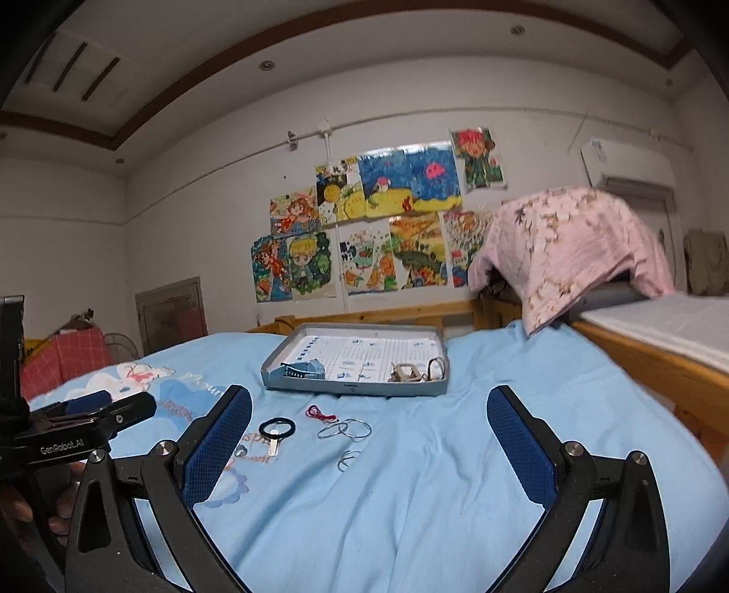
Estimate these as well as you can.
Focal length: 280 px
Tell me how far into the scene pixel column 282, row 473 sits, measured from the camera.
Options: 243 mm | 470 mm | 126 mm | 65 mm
243 mm

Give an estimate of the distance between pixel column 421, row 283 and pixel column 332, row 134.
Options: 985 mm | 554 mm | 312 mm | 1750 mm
985 mm

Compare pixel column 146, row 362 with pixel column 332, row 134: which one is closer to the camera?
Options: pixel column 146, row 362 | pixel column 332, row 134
pixel column 146, row 362

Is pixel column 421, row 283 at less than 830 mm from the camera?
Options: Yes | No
No

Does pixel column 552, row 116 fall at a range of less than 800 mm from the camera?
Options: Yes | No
No

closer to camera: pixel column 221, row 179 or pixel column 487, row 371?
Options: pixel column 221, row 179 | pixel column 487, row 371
pixel column 487, row 371

